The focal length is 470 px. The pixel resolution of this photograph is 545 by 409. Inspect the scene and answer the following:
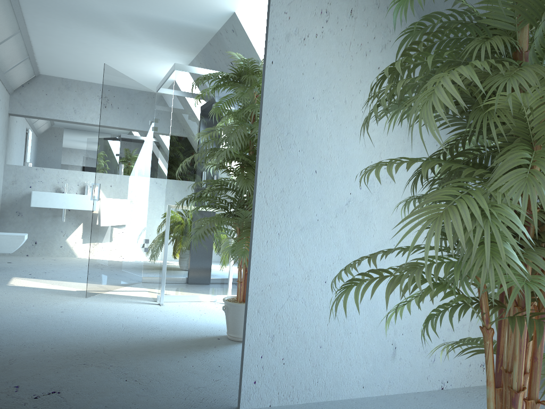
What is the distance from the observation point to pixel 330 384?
2248 millimetres

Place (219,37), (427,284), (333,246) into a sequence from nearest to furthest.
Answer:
(219,37) < (333,246) < (427,284)

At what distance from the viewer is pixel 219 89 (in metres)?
2.03

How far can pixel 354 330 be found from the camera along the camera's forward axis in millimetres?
2293

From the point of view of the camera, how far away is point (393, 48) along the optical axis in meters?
2.35

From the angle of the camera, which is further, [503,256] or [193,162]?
[193,162]

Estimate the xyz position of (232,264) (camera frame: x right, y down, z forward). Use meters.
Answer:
(-0.18, 0.26, 2.06)

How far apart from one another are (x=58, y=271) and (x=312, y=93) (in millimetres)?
1319

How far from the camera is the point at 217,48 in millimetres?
2020

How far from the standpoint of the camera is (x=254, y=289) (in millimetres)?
2088

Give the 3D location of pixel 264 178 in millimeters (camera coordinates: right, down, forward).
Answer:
(-37, -115, 2097)

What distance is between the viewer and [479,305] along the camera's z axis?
4.20 ft

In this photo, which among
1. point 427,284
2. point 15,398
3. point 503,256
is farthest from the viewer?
point 427,284

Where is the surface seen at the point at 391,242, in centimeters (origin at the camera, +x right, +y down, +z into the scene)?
(60, 19, 237)

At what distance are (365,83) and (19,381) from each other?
6.36ft

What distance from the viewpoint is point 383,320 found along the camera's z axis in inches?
92.9

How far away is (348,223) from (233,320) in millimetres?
709

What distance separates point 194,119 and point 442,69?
106 centimetres

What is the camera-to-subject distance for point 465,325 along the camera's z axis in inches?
101

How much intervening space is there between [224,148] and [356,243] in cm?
79

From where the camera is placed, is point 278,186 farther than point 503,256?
Yes

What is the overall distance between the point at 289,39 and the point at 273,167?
0.59 m

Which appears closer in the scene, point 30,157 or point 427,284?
point 30,157
